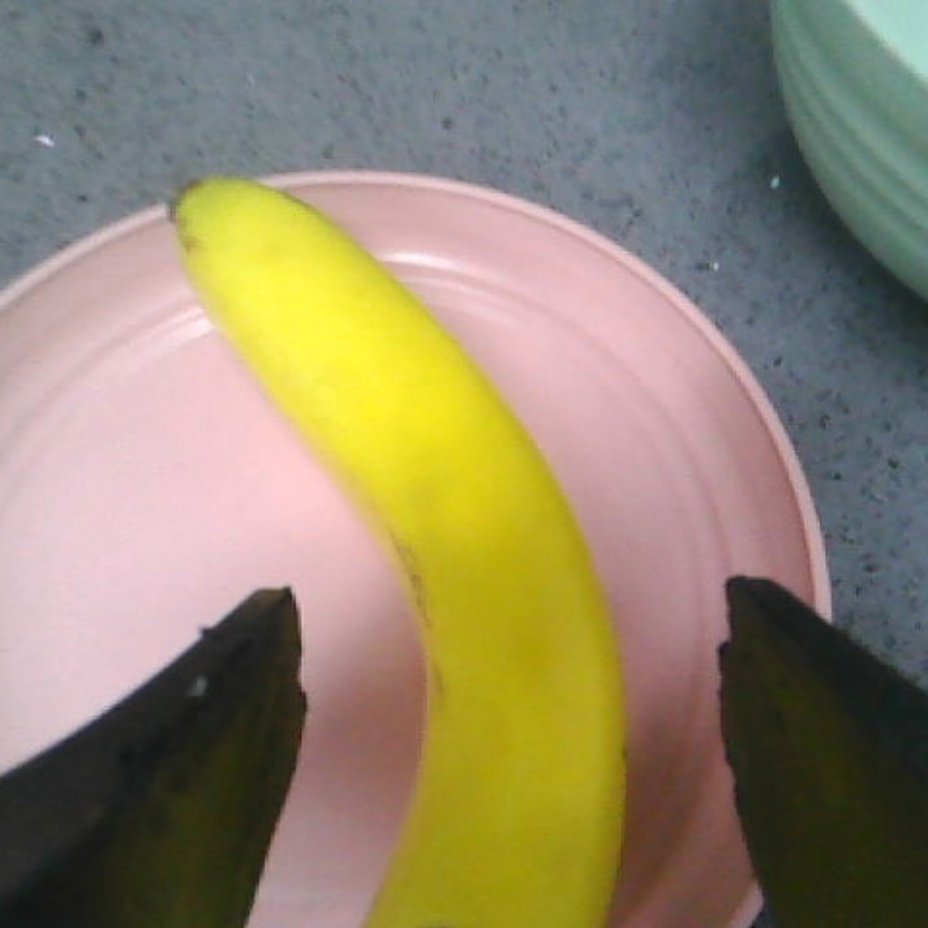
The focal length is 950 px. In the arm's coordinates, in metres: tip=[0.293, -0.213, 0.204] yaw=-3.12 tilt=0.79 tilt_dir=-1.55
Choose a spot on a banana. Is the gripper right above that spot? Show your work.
Banana: at (513, 830)
Spot straight below the gripper: (494, 739)
Error right in the picture ≈ 0.003 m
Error up in the picture ≈ -0.014 m
Picture right, in the arm's axes = (cos(yaw), sin(yaw)) = (cos(-3.12), sin(-3.12)) = (-1.000, -0.022)
Picture up, in the arm's axes = (-sin(yaw), cos(yaw)) = (0.022, -1.000)
Move = error right × picture right + error up × picture up = 0.003 × (-1.000, -0.022) + (-0.014) × (0.022, -1.000) = (-0.003, 0.014) m
New position = tip + move = (0.293, -0.213) + (-0.003, 0.014) = (0.290, -0.199) m
Distance to move = √((-0.003)² + 0.014²) = 0.014 m
Lined up (within 0.02 m)? 0.014 < 0.02, so yes
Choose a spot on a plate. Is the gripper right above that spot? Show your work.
Plate: at (95, 484)
Spot straight below the gripper: (494, 739)
Error right in the picture ≈ -0.091 m
Error up in the picture ≈ 0.059 m
Picture right, in the arm's axes = (cos(yaw), sin(yaw)) = (cos(-3.12), sin(-3.12)) = (-1.000, -0.022)
Picture up, in the arm's axes = (-sin(yaw), cos(yaw)) = (0.022, -1.000)
Move = error right × picture right + error up × picture up = -0.091 × (-1.000, -0.022) + 0.059 × (0.022, -1.000) = (0.092, -0.057) m
New position = tip + move = (0.293, -0.213) + (0.092, -0.057) = (0.385, -0.270) m
Distance to move = √(0.092² + (-0.057)²) = 0.108 m
Lined up (within 0.02 m)? 0.108 ≥ 0.02, so no
